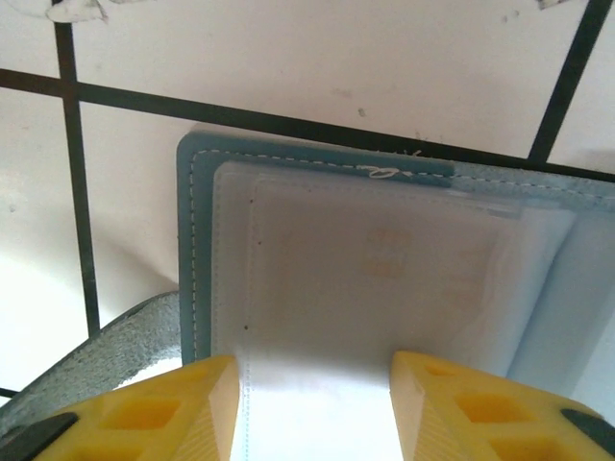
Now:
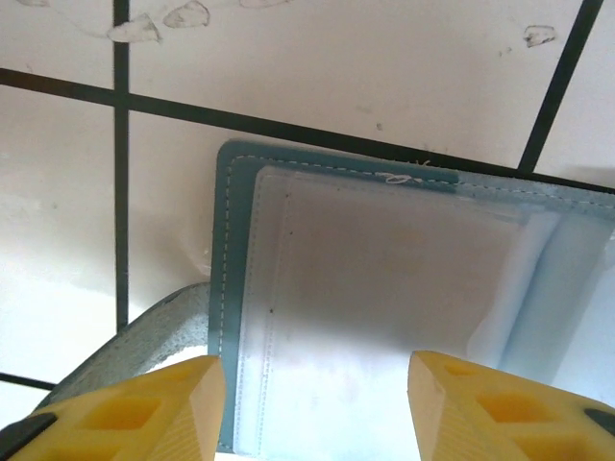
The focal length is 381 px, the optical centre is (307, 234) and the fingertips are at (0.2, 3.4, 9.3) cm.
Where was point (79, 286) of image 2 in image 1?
[45, 293]
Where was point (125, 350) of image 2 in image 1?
[87, 365]
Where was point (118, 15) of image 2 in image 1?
out of view
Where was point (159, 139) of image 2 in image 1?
[115, 133]
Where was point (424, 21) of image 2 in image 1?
out of view
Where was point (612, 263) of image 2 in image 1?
out of view
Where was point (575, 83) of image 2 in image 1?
[596, 54]
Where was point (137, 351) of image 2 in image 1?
[99, 368]
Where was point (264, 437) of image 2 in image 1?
[250, 455]
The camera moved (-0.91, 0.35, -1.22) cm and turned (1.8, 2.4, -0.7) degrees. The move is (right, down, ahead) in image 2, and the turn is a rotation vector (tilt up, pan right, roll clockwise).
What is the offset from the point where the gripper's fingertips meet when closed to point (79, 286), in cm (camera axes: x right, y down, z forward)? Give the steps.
In image 1: (45, 293)
Lens distortion: small
With the camera's turn undone = (45, 293) rotated by (-1.8, -2.4, 0.7) degrees = (18, 304)
Disparity in x = 18 − 79 = -61 px
Pixels from centre = 18 − 307 = -289 px
Depth = (focal length × move right − pixels from centre × move ahead) / disparity = (381 × (-0.91) − (-289) × (-1.22)) / (-61) = (-346.71 − 352.58) / (-61) = -699.29 / (-61) = 11.5 cm
Right of the camera = (x − centre x) × depth / focal length = (79 − 307) × 11.5 / 381 = -6.9 cm
Down from the camera = (y − centre y) × depth / focal length = (286 − 234) × 11.5 / 381 = 1.6 cm
From the fingertips = (right, down, depth) − fingertips = (-6.9, 1.6, 11.5) − (0.2, 3.4, 9.3) = (-7.1, -1.8, 2.2) cm
Between the fingers? no
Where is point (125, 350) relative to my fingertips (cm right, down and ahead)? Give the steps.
In image 1: (87, 365)
Lens distortion: small
With the camera's turn undone = (87, 365) rotated by (-1.8, -2.4, 0.7) degrees = (61, 379)
Disparity in x = 61 − 125 = -64 px
Pixels from centre = 61 − 307 = -246 px
Depth = (focal length × move right − pixels from centre × move ahead) / disparity = (381 × (-0.91) − (-246) × (-1.22)) / (-64) = (-346.71 − 300.12) / (-64) = -646.83 / (-64) = 10.1 cm
Right of the camera = (x − centre x) × depth / focal length = (125 − 307) × 10.1 / 381 = -4.8 cm
Down from the camera = (y − centre y) × depth / focal length = (350 − 234) × 10.1 / 381 = 3.1 cm
From the fingertips = (right, down, depth) − fingertips = (-4.8, 3.1, 10.1) − (0.2, 3.4, 9.3) = (-5.0, -0.3, 0.8) cm
Between the fingers? no
